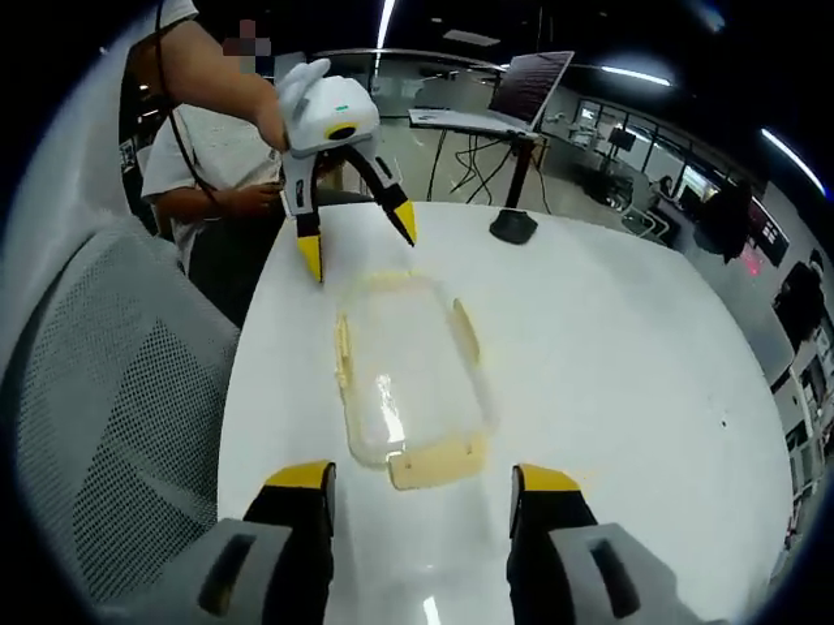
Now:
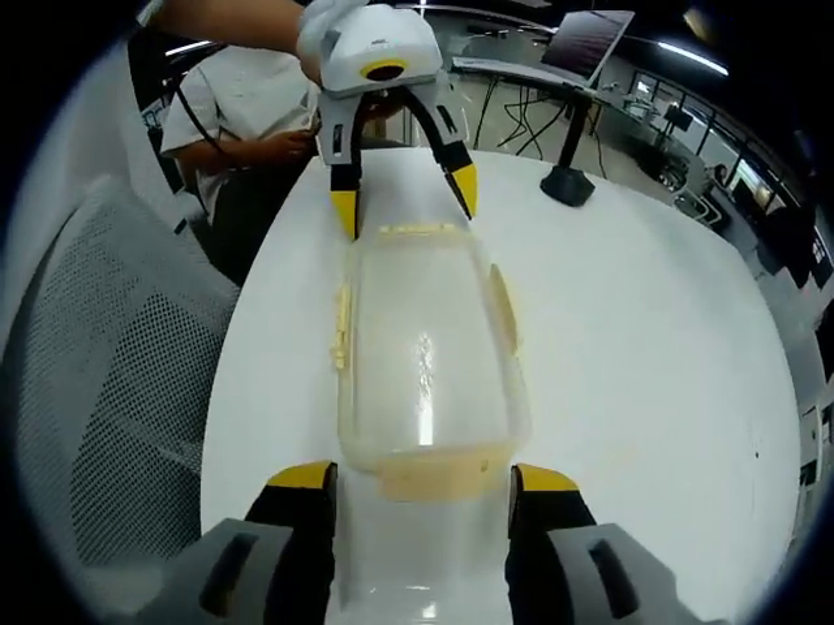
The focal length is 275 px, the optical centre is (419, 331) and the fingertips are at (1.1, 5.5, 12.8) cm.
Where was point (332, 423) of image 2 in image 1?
[342, 433]
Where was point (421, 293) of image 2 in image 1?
[398, 327]
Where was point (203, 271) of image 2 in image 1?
[205, 310]
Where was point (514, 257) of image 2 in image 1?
[473, 294]
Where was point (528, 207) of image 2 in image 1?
[480, 250]
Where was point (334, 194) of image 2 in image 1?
[300, 241]
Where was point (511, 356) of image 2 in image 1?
[476, 367]
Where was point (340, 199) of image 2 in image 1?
[305, 245]
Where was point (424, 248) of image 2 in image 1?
[395, 290]
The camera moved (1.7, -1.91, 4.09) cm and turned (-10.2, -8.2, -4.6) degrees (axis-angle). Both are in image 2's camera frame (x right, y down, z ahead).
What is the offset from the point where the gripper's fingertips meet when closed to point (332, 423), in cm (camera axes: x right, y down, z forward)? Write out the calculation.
Match in image 1: (342, 433)
Lens distortion: small
Corrected for the turn = (342, 433) rotated by (10.2, 8.2, 4.6) degrees = (380, 374)
Disparity in y = 374 - 423 = -49 px
Pixels from centre = 374 - 331 = 43 px
Depth = (focal length × move down - pixels from centre × move ahead) / disparity = (275 × (-1.91) - 43 × 4.09) / (-49) = (-525.25 - 175.87) / (-49) = -701.12 / (-49) = 14.3 cm
Right of the camera ≈ -4.9 cm
Down from the camera ≈ 5.2 cm
Offset = (right, down, depth) - fingertips = (-4.9, 5.2, 14.3) - (1.1, 5.5, 12.8) = (-6.0, -0.3, 1.5) cm
Between the fingers? no
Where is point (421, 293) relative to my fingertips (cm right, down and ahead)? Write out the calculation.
Match in image 1: (398, 327)
Lens distortion: small
Corrected for the turn = (398, 327) rotated by (10.2, 8.2, 4.6) degrees = (440, 277)
Disparity in x = 440 - 421 = 19 px
Pixels from centre = 440 - 419 = 21 px
Depth = (focal length × move right - pixels from centre × move ahead) / disparity = (275 × 1.7 - 21 × 4.09) / 19 = (467.5 - 85.89) / 19 = 381.61 / 19 = 20.1 cm
Right of the camera = (x - centre x) × depth / focal length = (421 - 419) × 20.1 / 275 = 0.1 cm
Down from the camera = (y - centre y) × depth / focal length = (293 - 331) × 20.1 / 275 = -2.8 cm
Offset = (right, down, depth) - fingertips = (0.1, -2.8, 20.1) - (1.1, 5.5, 12.8) = (-1.0, -8.3, 7.3) cm
Between the fingers? no
